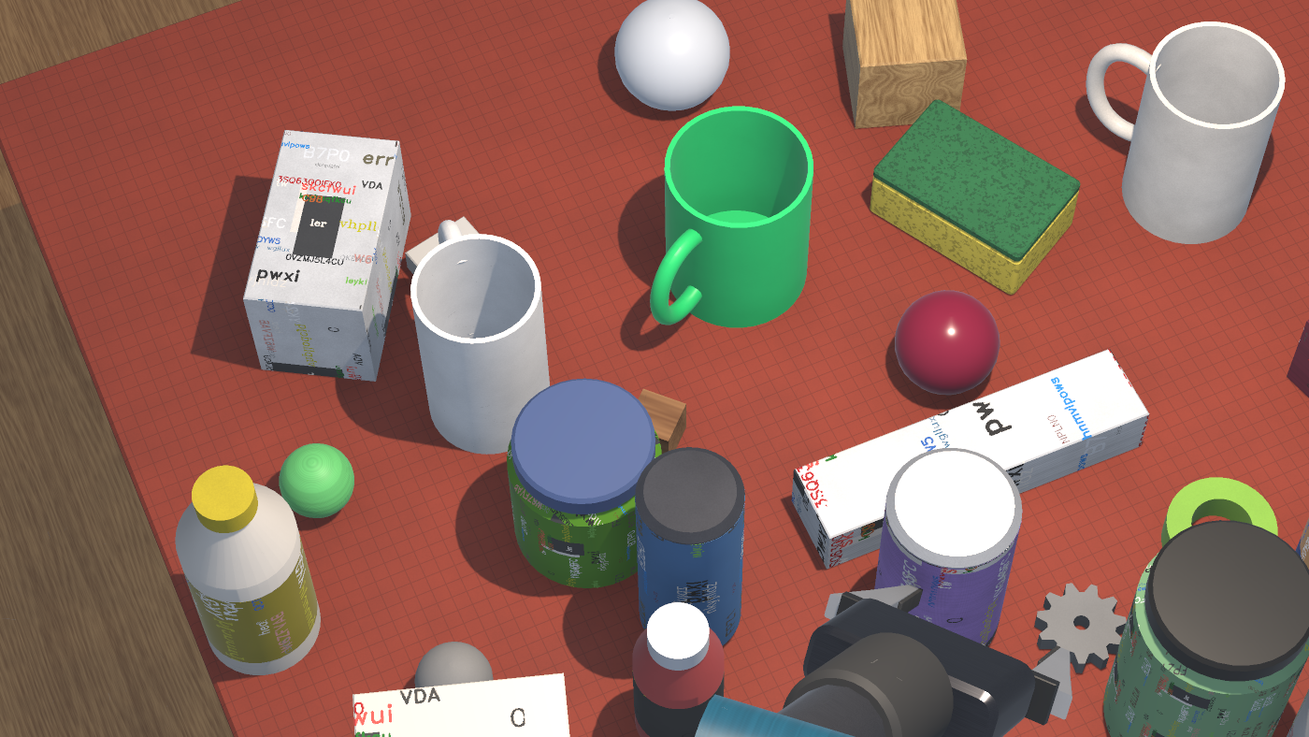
How much distance separates the camera from the box located at (328, 255) in m?
=> 1.44
how far away is the block located at (902, 59) from the camera in this shot
I need it in m.
=> 1.52
distance camera the can located at (952, 539)
I need it in m.
=> 1.29
Can you tell if the ball located at (672, 53) is more than 4 metres away from the camera?
=> Nope
Distance of the surface at (123, 555) from the lens in m?
=> 2.21
When you look at this picture and think about how far things are from the camera, which would you say is nearer, the surface at (165, 727) or the surface at (1186, 562)?
=> surface at (1186, 562)
